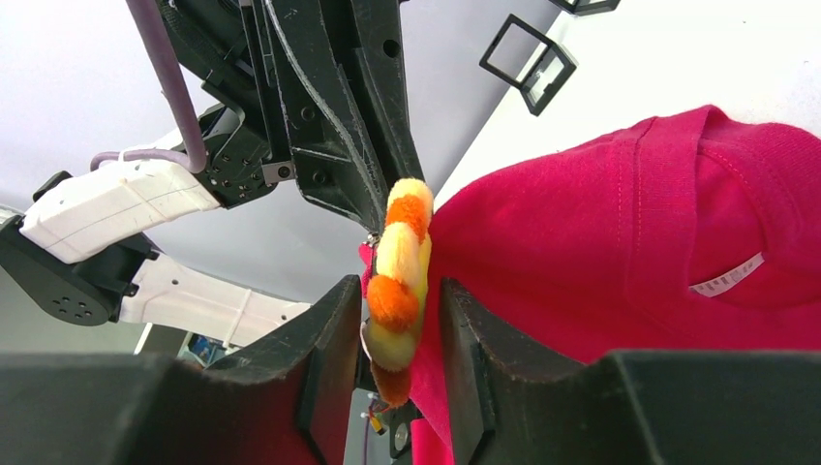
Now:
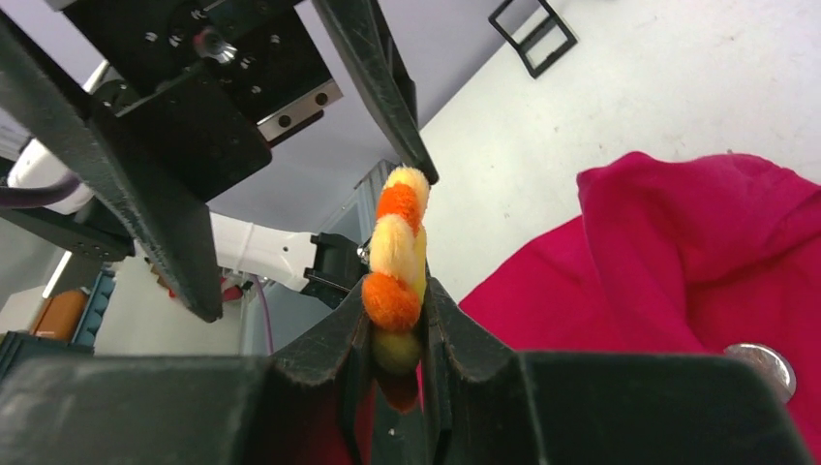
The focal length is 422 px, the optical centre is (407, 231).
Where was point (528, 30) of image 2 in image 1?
[529, 67]
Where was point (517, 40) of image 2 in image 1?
[519, 79]
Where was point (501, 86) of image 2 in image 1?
[507, 133]
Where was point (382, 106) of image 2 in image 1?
moved
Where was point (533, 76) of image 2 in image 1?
[535, 113]
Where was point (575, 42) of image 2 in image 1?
[574, 67]
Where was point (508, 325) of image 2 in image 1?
hidden
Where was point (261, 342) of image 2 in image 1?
hidden
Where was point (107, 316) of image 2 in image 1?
hidden
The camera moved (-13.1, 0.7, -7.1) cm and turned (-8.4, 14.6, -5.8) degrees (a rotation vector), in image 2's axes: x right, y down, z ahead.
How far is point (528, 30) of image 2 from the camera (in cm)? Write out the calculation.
In image 1: (529, 67)
Lens distortion: small
Corrected for the turn = (529, 67) rotated by (8.4, -14.6, 5.8) degrees = (442, 9)
Parallax in x = 442 - 528 = -86 px
Pixels from centre = 442 - 407 = 35 px
Depth = (focal length × move right - pixels from centre × move ahead) / parallax = (422 × (-13.1) - 35 × (-7.1)) / (-86) = (-5528.2 - (-248.5)) / (-86) = -5279.7 / (-86) = 61.4 cm
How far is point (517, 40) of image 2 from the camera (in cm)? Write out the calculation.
In image 1: (519, 79)
Lens distortion: small
Corrected for the turn = (519, 79) rotated by (8.4, -14.6, 5.8) degrees = (431, 20)
Parallax in x = 431 - 517 = -86 px
Pixels from centre = 431 - 407 = 24 px
Depth = (focal length × move right - pixels from centre × move ahead) / parallax = (422 × (-13.1) - 24 × (-7.1)) / (-86) = (-5528.2 - (-170.4)) / (-86) = -5357.8 / (-86) = 62.3 cm
